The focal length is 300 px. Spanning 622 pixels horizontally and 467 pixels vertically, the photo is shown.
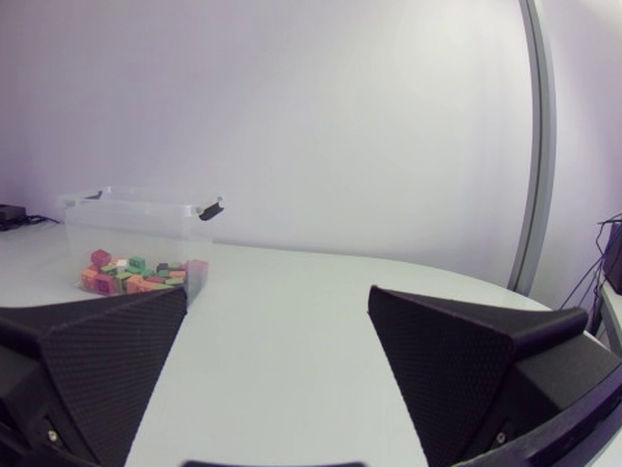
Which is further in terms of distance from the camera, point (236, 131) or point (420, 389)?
point (236, 131)

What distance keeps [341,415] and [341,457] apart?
0.186 feet

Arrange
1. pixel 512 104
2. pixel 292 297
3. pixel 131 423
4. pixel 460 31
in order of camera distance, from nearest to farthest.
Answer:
pixel 131 423 < pixel 292 297 < pixel 460 31 < pixel 512 104

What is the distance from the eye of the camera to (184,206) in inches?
14.62

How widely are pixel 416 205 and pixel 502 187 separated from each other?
0.317m

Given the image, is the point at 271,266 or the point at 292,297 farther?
the point at 271,266

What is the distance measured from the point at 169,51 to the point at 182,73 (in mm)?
94

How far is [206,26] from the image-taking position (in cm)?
66.0

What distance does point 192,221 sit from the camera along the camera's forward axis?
0.401 metres

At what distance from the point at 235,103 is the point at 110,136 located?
1.399 ft

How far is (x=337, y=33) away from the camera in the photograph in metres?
0.678

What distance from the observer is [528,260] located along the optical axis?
0.590m

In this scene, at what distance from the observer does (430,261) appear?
0.843 metres

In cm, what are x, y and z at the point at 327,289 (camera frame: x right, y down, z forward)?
(3.3, 11.3, 58.4)

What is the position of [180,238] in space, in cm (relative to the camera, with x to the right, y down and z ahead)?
(-18.5, 0.8, 39.2)

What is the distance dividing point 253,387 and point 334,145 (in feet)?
2.059

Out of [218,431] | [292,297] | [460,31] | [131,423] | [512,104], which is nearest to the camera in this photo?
[131,423]

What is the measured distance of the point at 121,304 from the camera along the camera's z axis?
5.9cm

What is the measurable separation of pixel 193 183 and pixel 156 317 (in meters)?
0.780

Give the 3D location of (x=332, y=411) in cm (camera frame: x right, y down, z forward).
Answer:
(2.7, 19.2, 27.6)

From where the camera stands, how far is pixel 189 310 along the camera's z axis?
44.4 centimetres

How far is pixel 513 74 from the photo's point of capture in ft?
2.278

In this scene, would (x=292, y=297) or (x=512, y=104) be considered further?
(x=512, y=104)
